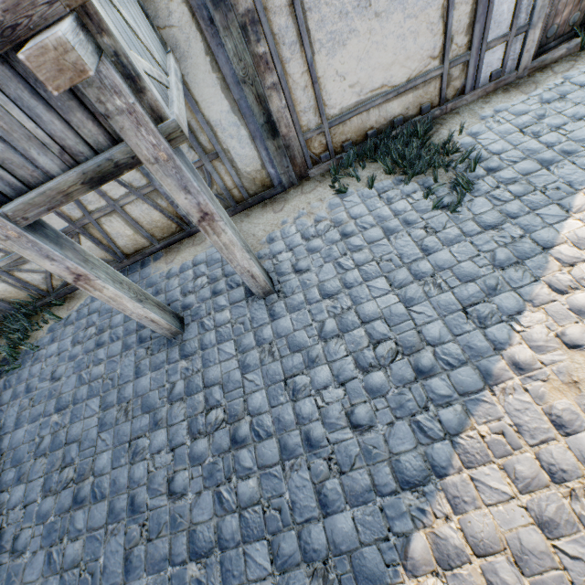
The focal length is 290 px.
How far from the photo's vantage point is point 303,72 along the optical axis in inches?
144

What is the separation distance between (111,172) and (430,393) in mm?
3230

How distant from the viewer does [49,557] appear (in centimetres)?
305

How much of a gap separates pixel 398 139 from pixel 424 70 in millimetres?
868

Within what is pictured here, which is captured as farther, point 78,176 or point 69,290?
point 69,290

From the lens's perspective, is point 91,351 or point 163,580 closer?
point 163,580

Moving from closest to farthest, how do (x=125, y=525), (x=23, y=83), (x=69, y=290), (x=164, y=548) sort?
(x=23, y=83) → (x=164, y=548) → (x=125, y=525) → (x=69, y=290)

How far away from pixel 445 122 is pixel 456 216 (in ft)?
6.24

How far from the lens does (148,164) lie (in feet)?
7.16

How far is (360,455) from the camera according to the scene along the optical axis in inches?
103

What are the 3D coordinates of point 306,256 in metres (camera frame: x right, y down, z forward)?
(0.19, -0.49, 4.00)

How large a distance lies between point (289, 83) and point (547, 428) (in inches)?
176

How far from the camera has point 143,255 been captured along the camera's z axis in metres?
5.08

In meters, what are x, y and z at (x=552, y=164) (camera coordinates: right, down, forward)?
(3.11, -1.54, 3.50)

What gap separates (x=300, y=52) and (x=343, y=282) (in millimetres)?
2793

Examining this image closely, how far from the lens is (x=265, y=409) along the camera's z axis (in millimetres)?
3115

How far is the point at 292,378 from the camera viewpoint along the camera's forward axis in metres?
3.19

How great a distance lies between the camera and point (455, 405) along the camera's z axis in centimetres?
259

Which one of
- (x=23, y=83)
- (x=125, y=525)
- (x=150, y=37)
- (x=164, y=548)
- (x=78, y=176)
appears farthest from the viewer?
(x=125, y=525)

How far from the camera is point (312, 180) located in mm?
4770

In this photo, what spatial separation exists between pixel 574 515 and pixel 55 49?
4.15 metres

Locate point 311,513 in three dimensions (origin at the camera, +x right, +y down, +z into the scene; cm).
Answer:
(16, 191, 253)

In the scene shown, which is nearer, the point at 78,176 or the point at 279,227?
the point at 78,176
